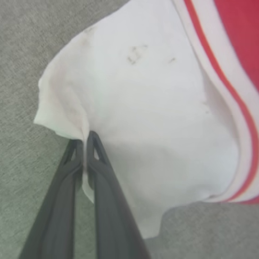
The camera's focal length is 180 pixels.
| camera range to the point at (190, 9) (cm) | 12 |
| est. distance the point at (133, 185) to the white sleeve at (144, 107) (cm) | 5 |
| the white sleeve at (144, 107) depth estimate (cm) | 11 |
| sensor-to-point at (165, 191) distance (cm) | 11 |
